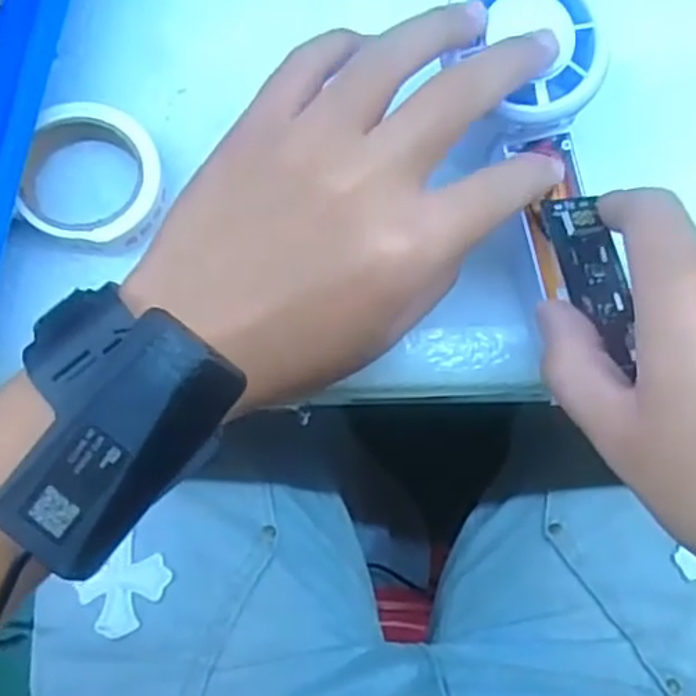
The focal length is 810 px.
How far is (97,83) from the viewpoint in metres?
0.34

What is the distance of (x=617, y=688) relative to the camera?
43.5cm

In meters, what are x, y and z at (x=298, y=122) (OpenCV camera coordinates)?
(-0.015, -0.068, 0.248)

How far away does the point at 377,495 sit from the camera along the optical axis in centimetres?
73.7

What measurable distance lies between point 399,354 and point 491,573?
0.879ft

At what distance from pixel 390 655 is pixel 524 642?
0.08 m

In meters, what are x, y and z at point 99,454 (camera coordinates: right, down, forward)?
(-0.062, 0.027, 0.204)

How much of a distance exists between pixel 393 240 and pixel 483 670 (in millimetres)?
303

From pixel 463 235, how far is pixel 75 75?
0.19 metres

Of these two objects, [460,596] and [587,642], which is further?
[460,596]

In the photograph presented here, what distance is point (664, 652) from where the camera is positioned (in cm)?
46.1

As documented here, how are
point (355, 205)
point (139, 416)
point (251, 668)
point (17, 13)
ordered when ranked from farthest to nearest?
1. point (251, 668)
2. point (17, 13)
3. point (355, 205)
4. point (139, 416)

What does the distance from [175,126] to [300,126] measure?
107mm

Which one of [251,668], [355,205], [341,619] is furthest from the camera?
[341,619]

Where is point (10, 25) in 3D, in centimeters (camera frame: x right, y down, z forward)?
(-12.0, -11.5, 29.4)

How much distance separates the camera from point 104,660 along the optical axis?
1.409 feet

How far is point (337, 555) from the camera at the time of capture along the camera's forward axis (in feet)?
1.66

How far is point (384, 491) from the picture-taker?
74.8 centimetres

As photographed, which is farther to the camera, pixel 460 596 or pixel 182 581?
pixel 460 596

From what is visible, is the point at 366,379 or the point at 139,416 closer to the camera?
the point at 139,416

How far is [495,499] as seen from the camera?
58.2 cm

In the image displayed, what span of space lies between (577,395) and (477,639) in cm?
29.3

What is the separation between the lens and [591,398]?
236 millimetres
